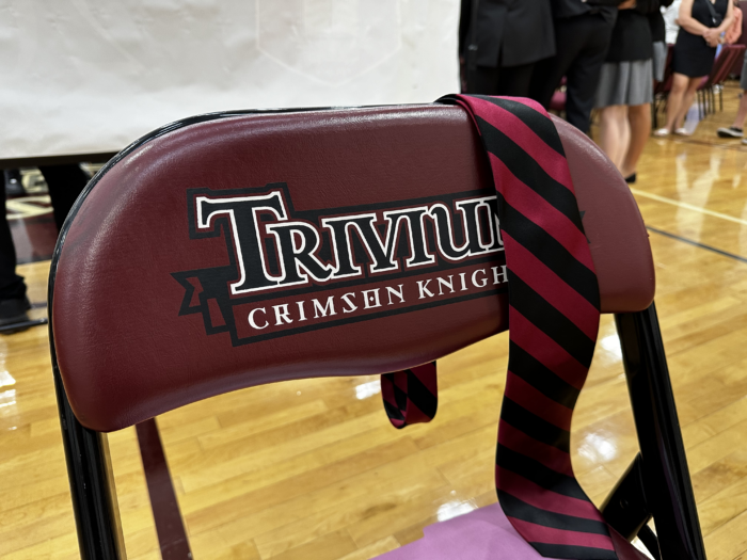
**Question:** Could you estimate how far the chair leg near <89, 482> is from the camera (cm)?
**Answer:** Approx. 52.6 cm

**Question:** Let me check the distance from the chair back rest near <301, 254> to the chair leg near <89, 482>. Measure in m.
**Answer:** Approx. 0.222 m

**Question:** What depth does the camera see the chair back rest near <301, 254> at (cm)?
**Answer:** Approx. 56.0 cm

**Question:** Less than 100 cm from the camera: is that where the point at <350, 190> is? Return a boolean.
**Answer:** True

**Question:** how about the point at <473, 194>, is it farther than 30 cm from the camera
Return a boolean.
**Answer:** True

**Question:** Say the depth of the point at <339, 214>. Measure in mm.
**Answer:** Approx. 568 mm

